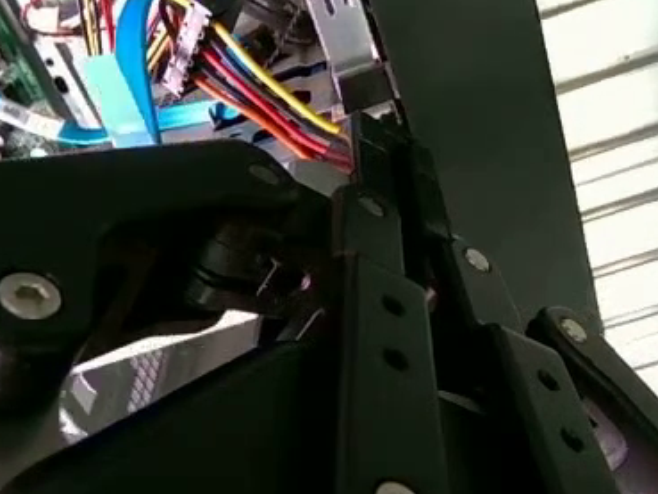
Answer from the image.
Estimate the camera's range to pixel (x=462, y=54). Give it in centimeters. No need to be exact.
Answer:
About 16 centimeters.
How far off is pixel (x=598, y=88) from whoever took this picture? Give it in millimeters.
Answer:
About 353 millimeters.
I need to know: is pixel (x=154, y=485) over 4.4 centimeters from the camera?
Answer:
Yes.
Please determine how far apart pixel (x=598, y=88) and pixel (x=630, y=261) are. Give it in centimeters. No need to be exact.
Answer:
About 11 centimeters.
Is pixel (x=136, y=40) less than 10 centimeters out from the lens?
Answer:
No.
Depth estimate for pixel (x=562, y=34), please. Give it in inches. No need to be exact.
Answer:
About 13 inches.
